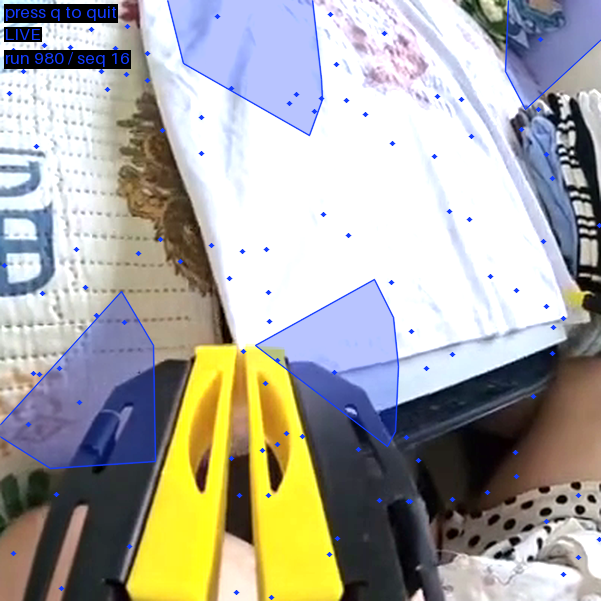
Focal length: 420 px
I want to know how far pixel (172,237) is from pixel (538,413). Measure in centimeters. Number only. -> 84.0
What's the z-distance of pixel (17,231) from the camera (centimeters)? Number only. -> 21.4
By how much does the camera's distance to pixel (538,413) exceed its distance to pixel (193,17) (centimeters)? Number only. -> 43.0
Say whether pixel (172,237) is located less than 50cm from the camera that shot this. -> yep
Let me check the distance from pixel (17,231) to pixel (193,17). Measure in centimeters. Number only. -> 30.6
